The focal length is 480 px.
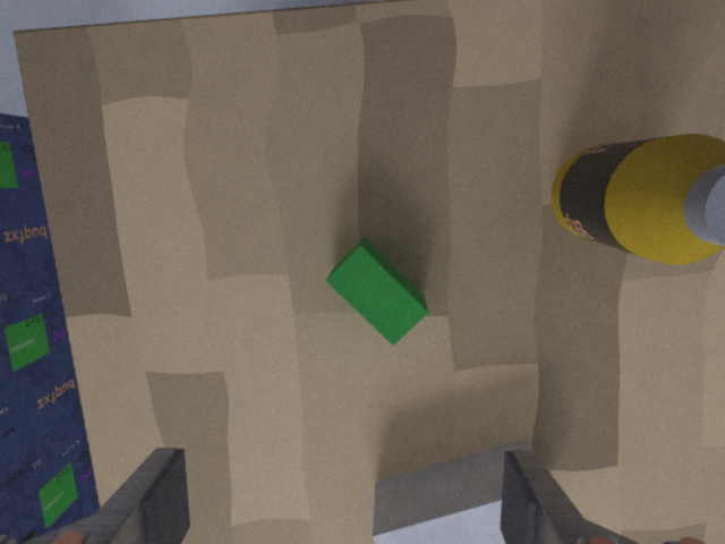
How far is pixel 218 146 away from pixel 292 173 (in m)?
0.050

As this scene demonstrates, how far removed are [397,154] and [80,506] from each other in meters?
0.808

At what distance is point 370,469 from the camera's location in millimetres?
340

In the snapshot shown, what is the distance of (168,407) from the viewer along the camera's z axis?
0.340 meters

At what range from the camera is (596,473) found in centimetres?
33.0

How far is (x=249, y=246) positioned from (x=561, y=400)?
0.230 metres

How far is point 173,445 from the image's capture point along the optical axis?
34.5 cm

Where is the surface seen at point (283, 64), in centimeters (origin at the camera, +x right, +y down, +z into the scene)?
(-4.7, -12.5, 28.9)

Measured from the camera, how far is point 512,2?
0.275 meters

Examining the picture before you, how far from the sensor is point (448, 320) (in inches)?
12.39

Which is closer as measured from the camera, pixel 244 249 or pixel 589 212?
pixel 589 212

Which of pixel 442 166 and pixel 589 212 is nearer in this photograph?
pixel 589 212

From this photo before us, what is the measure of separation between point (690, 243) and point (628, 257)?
0.372 ft

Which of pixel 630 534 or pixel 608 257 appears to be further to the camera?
pixel 630 534

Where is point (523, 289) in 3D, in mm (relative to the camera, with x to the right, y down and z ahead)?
(103, 11, 308)

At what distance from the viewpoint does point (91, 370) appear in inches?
13.28

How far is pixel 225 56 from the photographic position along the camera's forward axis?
290 mm
